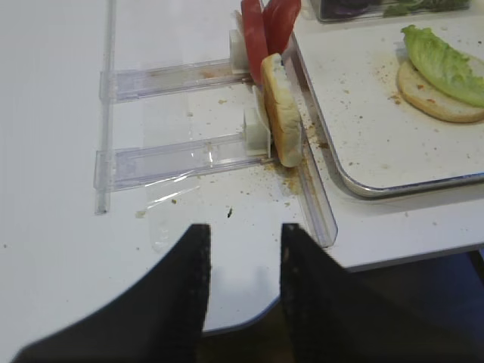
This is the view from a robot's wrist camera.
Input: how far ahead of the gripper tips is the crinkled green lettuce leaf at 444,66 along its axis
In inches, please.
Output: 9.5 in
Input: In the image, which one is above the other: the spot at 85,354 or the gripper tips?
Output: the gripper tips
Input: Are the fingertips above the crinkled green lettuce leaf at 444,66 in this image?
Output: no
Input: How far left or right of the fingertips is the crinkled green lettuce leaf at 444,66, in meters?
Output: 0.183 m to the right
